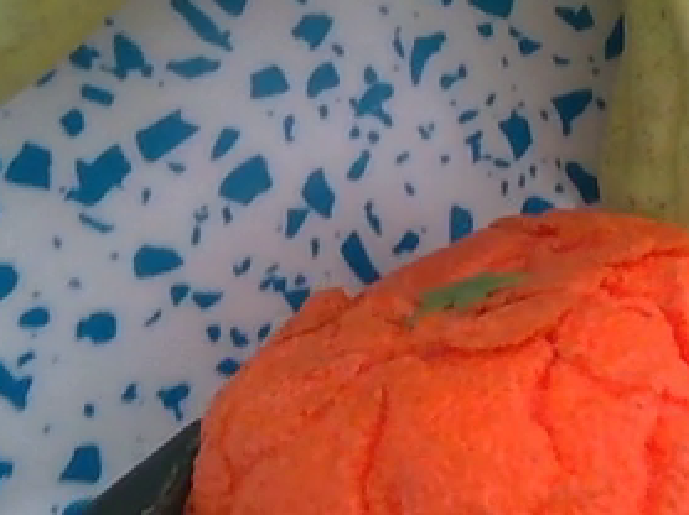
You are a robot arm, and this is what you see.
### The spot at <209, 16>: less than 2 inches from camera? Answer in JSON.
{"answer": false}

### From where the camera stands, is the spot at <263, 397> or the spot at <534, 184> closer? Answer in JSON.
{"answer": "spot at <263, 397>"}

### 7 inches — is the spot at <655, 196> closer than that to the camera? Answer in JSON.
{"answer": true}

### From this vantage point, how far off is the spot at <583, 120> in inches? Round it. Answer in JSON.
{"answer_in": 5}

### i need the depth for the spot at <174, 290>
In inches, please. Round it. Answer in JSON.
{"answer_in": 4}

